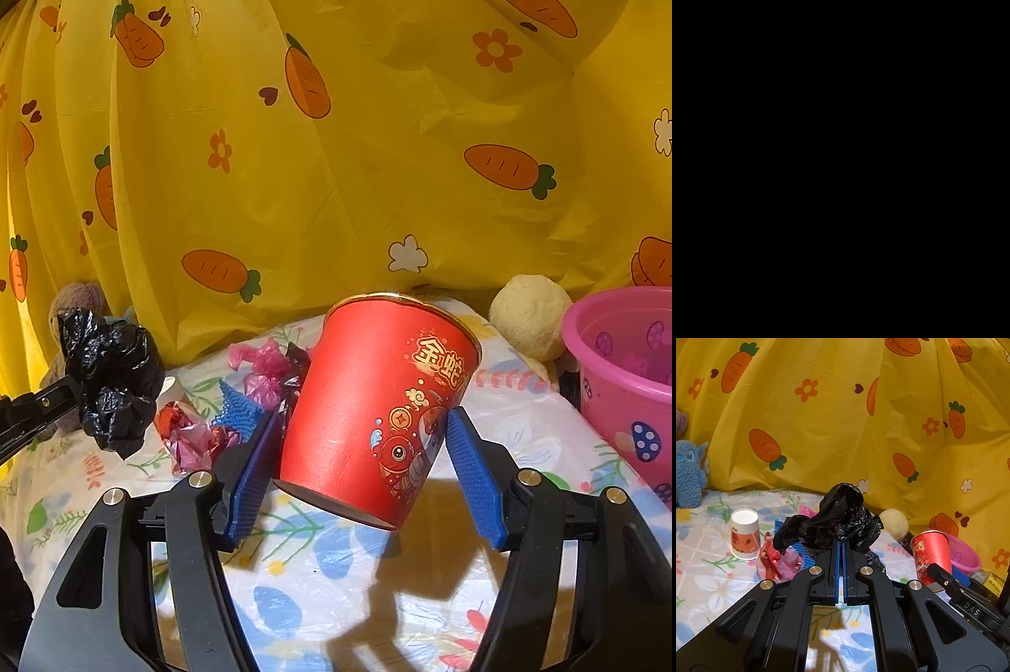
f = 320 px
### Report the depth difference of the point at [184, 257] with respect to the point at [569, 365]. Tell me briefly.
Around 0.115 m, I think.

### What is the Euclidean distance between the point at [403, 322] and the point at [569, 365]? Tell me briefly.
0.495 m or so.

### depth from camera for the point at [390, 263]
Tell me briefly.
Estimated at 0.469 m.

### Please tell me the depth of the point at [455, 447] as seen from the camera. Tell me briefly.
Approximately 0.101 m.

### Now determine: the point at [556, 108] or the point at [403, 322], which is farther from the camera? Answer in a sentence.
That's the point at [556, 108].

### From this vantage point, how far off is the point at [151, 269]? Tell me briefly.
Looks like 0.486 m.

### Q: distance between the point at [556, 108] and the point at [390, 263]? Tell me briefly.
Around 0.423 m, point to point.

